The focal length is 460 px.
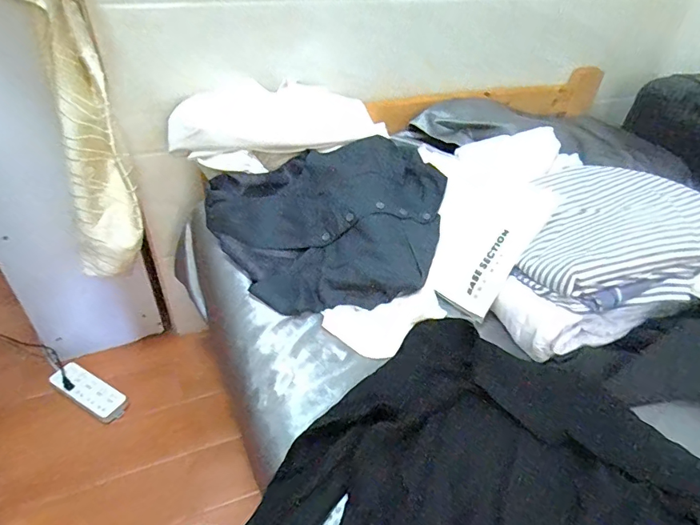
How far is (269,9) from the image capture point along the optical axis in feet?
3.299

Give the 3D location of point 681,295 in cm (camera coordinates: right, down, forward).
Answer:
(52.3, 5.3, 72.3)

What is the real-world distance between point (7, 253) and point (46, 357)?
36.9 centimetres

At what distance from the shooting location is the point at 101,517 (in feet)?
3.448

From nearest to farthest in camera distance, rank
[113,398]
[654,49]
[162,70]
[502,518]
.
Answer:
[502,518], [162,70], [113,398], [654,49]

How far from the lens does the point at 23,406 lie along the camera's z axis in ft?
4.155

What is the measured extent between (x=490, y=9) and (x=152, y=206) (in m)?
1.049

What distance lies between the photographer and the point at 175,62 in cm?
95.2

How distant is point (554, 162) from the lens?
0.982 metres

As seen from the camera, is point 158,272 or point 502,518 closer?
point 502,518

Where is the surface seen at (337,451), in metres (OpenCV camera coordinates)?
(-0.016, 0.242, 0.585)

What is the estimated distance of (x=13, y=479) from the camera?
1.104 meters

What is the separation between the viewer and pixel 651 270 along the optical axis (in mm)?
698

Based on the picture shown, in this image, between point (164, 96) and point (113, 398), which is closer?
point (164, 96)

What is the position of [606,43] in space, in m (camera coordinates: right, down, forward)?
(0.778, -0.665, 1.390)

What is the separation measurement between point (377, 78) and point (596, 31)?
0.707 m

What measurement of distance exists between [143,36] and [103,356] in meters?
0.910

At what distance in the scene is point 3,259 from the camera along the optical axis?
1161mm

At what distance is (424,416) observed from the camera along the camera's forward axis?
63.0cm

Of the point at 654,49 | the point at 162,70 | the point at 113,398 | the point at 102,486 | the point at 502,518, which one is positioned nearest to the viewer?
the point at 502,518

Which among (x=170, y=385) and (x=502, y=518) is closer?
(x=502, y=518)

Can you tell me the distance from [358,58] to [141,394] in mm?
1069

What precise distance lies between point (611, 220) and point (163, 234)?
1076 mm
